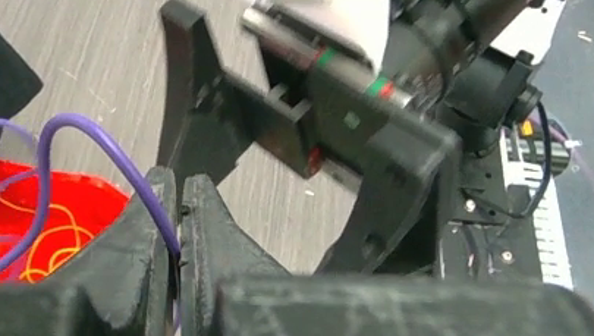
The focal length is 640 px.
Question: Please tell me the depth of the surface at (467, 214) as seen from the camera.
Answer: 63.7 cm

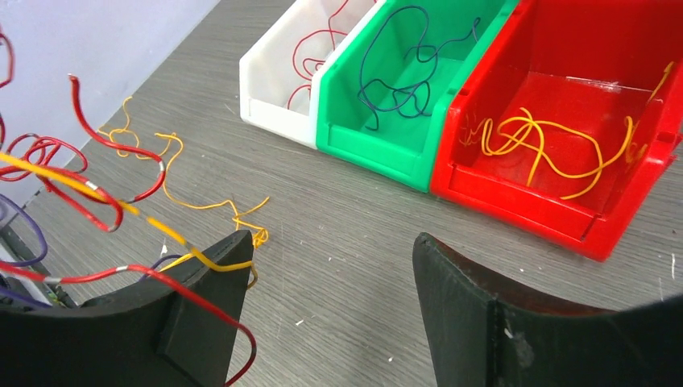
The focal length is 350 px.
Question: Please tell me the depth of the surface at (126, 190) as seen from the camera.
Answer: 46.0 cm

